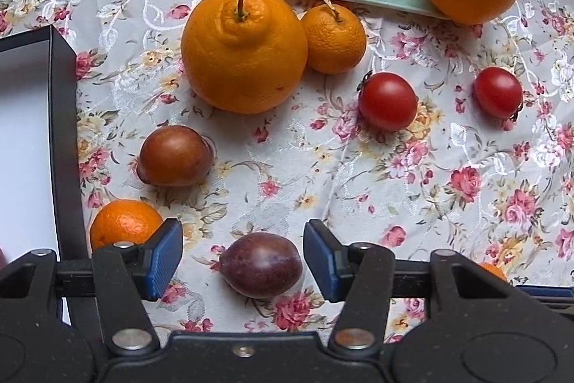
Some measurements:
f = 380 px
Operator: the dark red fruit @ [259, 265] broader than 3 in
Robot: no
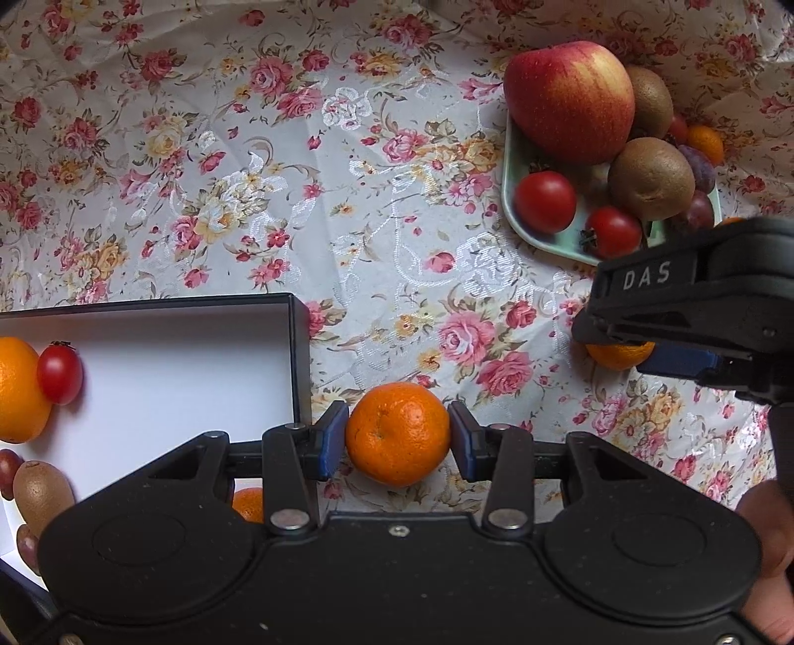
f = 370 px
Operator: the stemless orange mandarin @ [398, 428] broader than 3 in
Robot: no
